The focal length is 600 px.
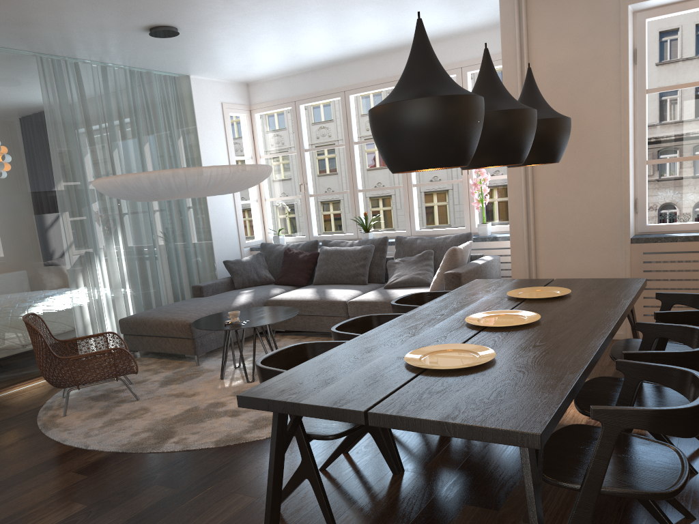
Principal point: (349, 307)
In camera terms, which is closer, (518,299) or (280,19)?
(518,299)

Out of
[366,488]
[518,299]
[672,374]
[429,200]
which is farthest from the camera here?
[429,200]

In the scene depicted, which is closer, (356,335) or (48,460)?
(356,335)

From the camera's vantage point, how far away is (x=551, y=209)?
4.92 meters

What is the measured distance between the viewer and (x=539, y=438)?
1615 millimetres

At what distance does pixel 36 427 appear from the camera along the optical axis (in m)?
4.10

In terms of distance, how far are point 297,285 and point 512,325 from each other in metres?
3.92

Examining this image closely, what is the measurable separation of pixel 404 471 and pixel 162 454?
1.43 metres

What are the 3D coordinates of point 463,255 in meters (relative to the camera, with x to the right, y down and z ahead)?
(0.98, -0.45, 5.18)

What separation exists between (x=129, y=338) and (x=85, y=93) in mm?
2299

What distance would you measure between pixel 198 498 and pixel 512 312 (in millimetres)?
1787

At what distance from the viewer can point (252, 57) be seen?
20.0 ft

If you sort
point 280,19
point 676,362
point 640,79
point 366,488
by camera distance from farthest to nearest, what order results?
1. point 280,19
2. point 640,79
3. point 366,488
4. point 676,362

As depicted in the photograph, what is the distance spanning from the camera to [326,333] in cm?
599

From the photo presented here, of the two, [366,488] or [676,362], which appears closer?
[676,362]

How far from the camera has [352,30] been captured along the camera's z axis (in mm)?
5438

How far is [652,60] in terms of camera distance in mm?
48407

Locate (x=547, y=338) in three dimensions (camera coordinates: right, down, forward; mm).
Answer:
(837, 130, 2547)

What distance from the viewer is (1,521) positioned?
284 cm

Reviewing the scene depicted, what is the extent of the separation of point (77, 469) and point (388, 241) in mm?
3797

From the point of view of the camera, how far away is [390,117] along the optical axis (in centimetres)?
202

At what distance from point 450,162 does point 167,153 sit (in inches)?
197

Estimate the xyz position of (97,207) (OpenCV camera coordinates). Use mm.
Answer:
(-2374, -945, 5682)
